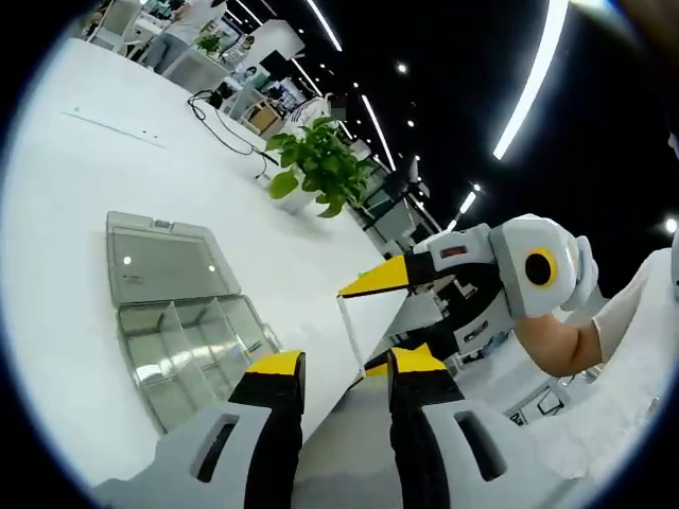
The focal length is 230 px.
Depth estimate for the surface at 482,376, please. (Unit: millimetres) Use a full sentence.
The distance between the lens and the surface at 482,376 is 1787 mm.
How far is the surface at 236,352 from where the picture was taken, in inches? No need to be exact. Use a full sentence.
The surface at 236,352 is at a depth of 9 in.
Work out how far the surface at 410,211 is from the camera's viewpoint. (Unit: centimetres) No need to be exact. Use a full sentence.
Along the camera's viewing axis, the surface at 410,211 is 563 cm out.
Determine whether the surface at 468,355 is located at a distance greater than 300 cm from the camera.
No.
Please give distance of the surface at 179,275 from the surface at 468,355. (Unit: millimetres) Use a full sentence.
The distance separating the surface at 179,275 and the surface at 468,355 is roughly 2932 mm.
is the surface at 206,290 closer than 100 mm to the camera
No.
